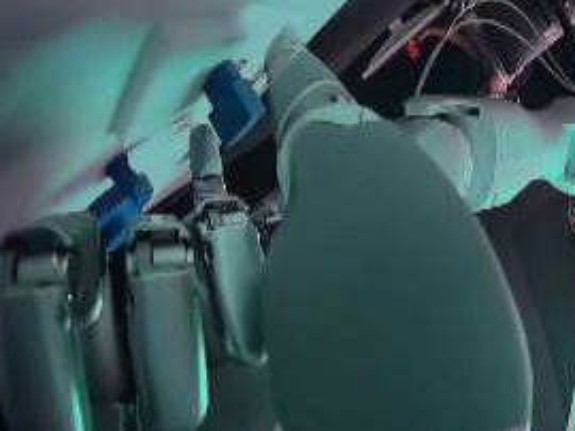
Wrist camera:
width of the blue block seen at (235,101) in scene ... 0.9 in
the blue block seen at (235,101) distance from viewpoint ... 4.8 in
